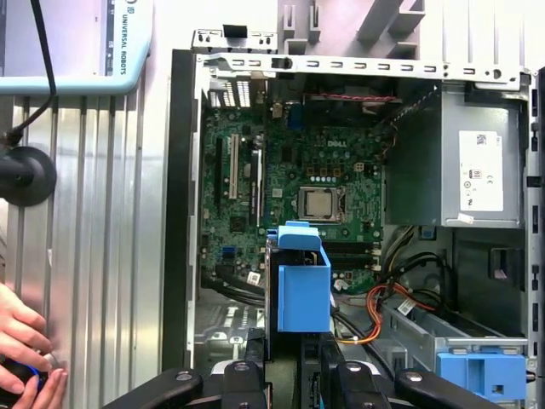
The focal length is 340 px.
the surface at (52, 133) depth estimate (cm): 46.7
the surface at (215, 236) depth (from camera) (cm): 45.0
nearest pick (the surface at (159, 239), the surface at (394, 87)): surface at (394, 87)
